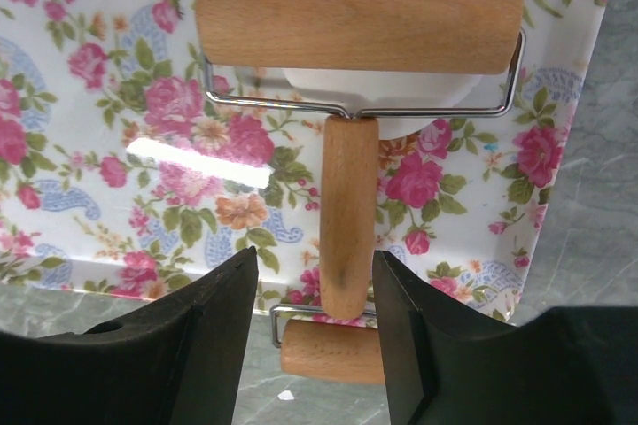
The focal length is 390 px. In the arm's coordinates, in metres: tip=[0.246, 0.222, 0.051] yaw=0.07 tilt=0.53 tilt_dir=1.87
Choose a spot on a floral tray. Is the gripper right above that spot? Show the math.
Floral tray: pixel (118, 179)
Spot straight below the gripper: (322, 241)
Error right in the image ≈ -0.107 m
Error up in the image ≈ 0.019 m
Image right, in the arm's axes = (cos(yaw), sin(yaw)) = (cos(0.07), sin(0.07)) = (0.998, 0.070)
Image up, in the arm's axes = (-sin(yaw), cos(yaw)) = (-0.070, 0.998)
Move = error right · image right + error up · image up = -0.107 · (0.998, 0.070) + 0.019 · (-0.070, 0.998) = (-0.108, 0.011) m
Goal = tip + move = (0.246, 0.222) + (-0.108, 0.011) = (0.138, 0.233) m
Length of the move = √((-0.108)² + 0.011²) = 0.109 m
Lined up (within 0.02 m)? 0.109 ≥ 0.02, so no
